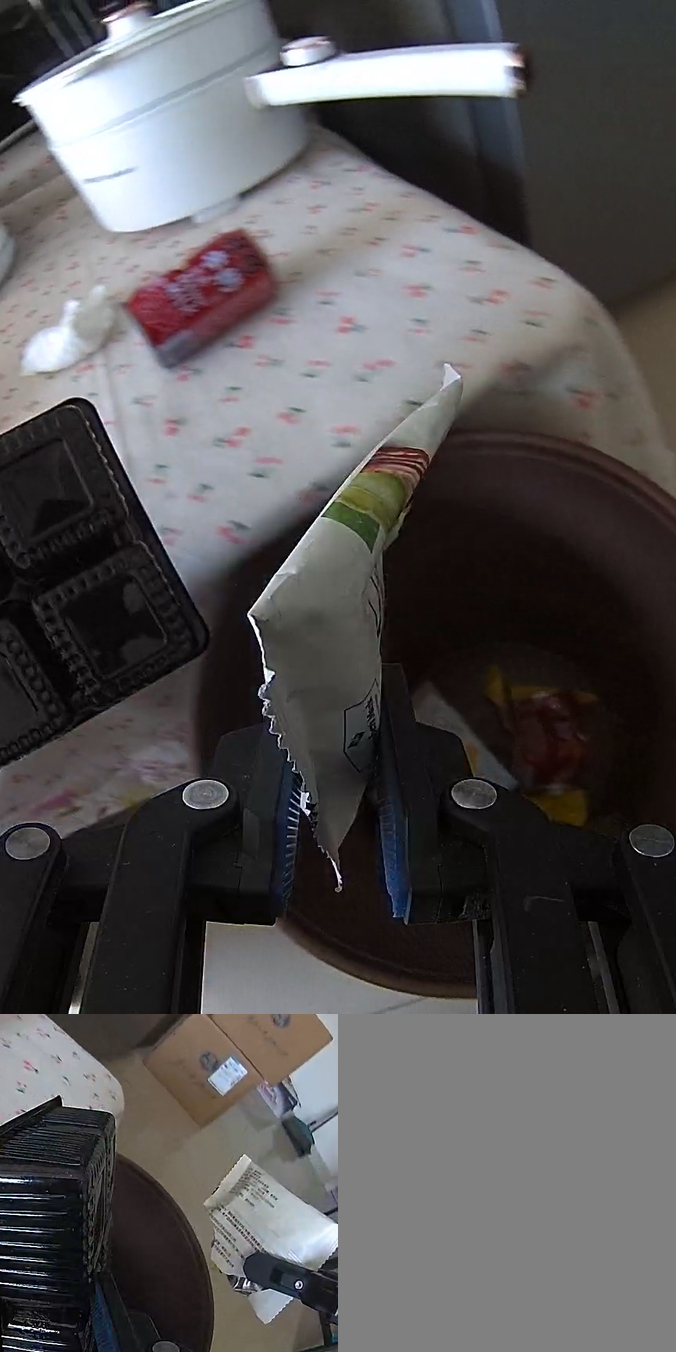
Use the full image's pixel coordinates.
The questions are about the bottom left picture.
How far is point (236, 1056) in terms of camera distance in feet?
3.918

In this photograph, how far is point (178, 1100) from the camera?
134.1 centimetres

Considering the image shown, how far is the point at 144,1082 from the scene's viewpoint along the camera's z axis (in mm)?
1219

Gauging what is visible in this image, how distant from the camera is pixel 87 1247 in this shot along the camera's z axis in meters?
0.100

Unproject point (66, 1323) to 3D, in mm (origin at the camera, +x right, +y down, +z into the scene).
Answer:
(-32, 47, 109)

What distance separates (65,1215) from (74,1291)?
2.8cm

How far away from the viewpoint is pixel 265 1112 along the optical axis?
2354mm

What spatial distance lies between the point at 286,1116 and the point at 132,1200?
7.921 feet

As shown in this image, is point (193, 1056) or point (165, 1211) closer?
point (165, 1211)

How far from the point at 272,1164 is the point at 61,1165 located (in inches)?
74.45

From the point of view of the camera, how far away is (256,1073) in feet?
3.953

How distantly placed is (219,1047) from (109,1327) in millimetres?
1229

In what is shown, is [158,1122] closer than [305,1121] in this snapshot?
Yes

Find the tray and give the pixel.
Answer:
[45,1253]

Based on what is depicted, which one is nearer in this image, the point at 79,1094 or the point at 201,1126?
the point at 79,1094

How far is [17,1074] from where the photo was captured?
0.937 ft

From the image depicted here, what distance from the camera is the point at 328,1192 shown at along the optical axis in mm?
2827

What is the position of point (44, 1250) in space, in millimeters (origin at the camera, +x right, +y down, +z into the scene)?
(-35, 19, 96)
